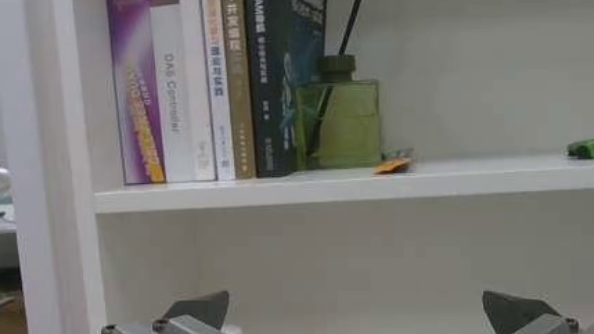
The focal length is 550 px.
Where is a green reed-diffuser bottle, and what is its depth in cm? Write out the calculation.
Pixel: (341, 135)
Opposite edges: (300, 113), (379, 110)
Apparent size = √((379 − 300)² + (113 − 110)²) = 79 px
Real size ≈ 8.2 cm
Depth = focal length × real size ÷ apparent size = 550 × 8.2 ÷ 79 = 57.1 cm
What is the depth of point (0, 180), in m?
2.703
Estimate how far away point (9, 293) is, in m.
3.745
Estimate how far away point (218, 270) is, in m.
0.727
